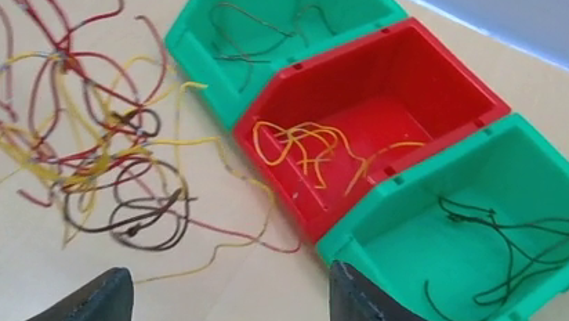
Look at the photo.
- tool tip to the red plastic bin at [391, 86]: 402mm
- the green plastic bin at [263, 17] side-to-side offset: 21mm right
